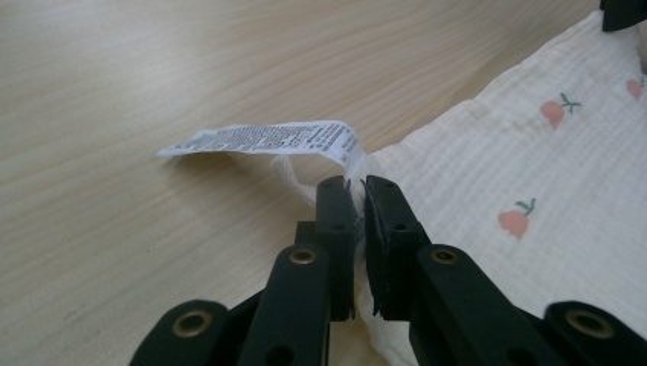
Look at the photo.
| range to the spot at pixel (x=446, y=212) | 152 mm |
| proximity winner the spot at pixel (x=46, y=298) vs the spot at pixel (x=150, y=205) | the spot at pixel (x=46, y=298) |
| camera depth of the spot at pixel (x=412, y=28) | 262 mm |
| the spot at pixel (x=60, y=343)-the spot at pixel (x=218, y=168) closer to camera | the spot at pixel (x=60, y=343) |
